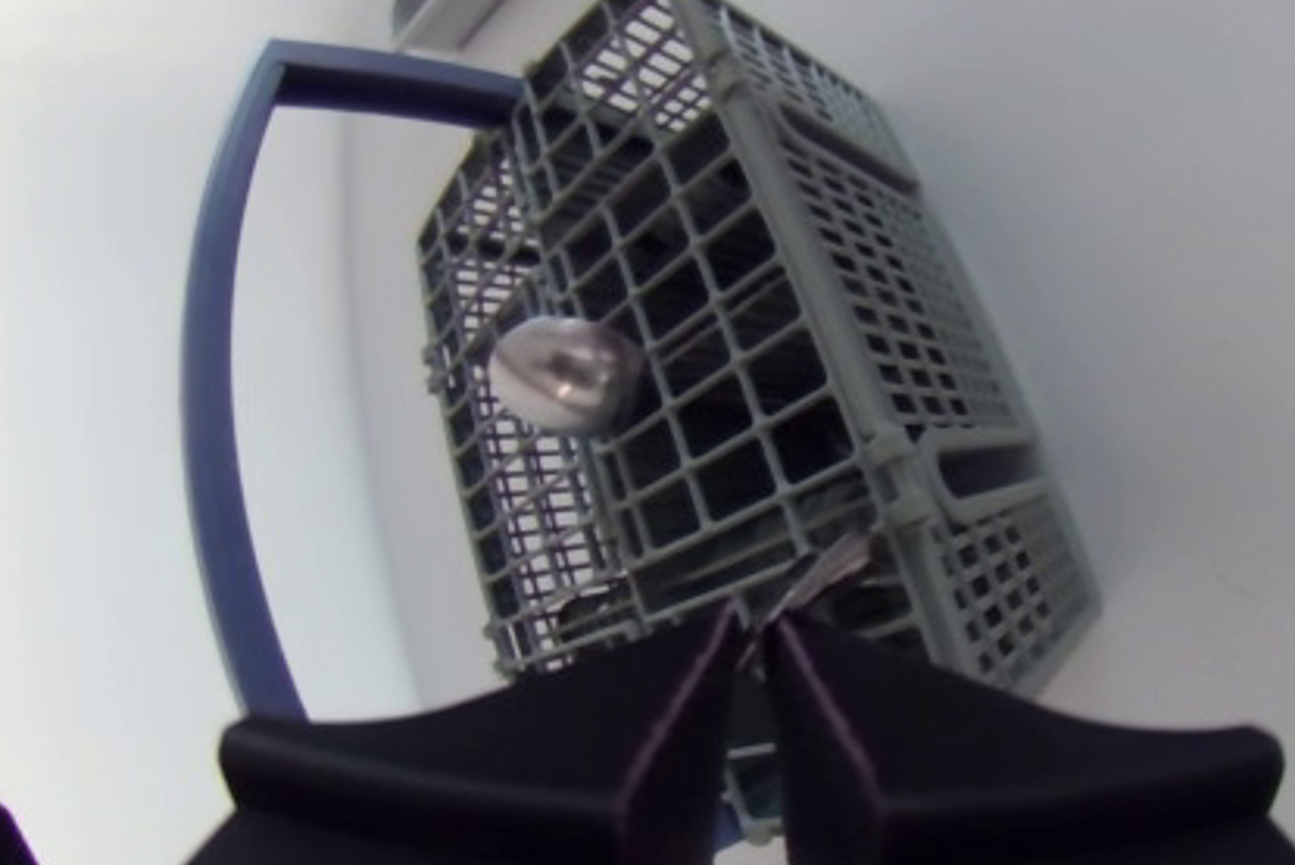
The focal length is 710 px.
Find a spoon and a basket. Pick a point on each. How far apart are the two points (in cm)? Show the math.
Spoon: at (563, 360), depth ≈ 15.0 cm
Basket: at (688, 204), depth ≈ 15.2 cm
Offset across the image ≈ 4.4 cm
Depth offset = 15.2 - 15.0 = 0.2 cm
Straight-line distance = √(offset across the image² + depth offset²) = √(4.4² + 0.2²) = 4.4 cm
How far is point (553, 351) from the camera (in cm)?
15.0
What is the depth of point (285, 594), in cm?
47.4
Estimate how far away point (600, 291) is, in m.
0.172
